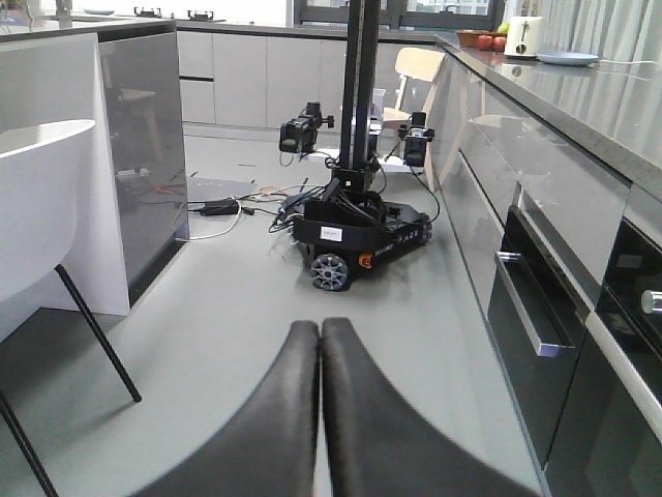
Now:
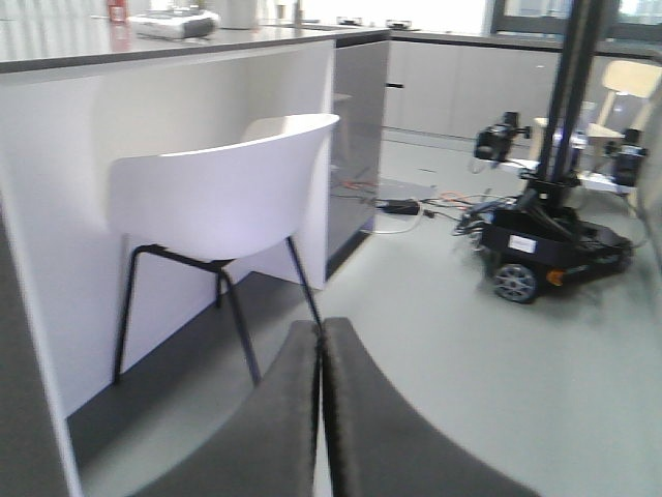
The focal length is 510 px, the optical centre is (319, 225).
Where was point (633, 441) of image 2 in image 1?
[442, 413]
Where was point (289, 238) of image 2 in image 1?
[59, 268]
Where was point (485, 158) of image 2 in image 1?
[291, 151]
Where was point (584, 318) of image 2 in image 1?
[394, 295]
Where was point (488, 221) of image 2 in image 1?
[302, 213]
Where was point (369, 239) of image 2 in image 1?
[185, 248]
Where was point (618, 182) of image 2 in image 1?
[408, 164]
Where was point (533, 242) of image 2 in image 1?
[340, 231]
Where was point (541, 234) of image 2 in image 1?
[347, 222]
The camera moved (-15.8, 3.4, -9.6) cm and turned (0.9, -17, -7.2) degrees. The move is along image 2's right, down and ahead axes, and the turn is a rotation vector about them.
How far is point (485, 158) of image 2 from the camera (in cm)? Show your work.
In image 1: (291, 151)
Lens distortion: small
Corrected for the turn = (291, 151) rotated by (-0.9, 17, 7.2) degrees = (454, 164)
Disparity in x = 454 - 485 = -31 px
Pixels from centre = 454 - 319 = 135 px
Depth = (focal length · move right - pixels from centre · move ahead) / disparity = (510 · (-15.8) - 135 · (-9.6)) / (-31) = (-8058 - (-1296)) / (-31) = -6762 / (-31) = 218.1 cm
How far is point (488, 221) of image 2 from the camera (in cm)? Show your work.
In image 1: (302, 213)
Lens distortion: small
Corrected for the turn = (302, 213) rotated by (-0.9, 17, 7.2) degrees = (457, 228)
Disparity in x = 457 - 488 = -31 px
Pixels from centre = 457 - 319 = 138 px
Depth = (focal length · move right - pixels from centre · move ahead) / disparity = (510 · (-15.8) - 138 · (-9.6)) / (-31) = (-8058 - (-1324.8)) / (-31) = -6733.2 / (-31) = 217.2 cm
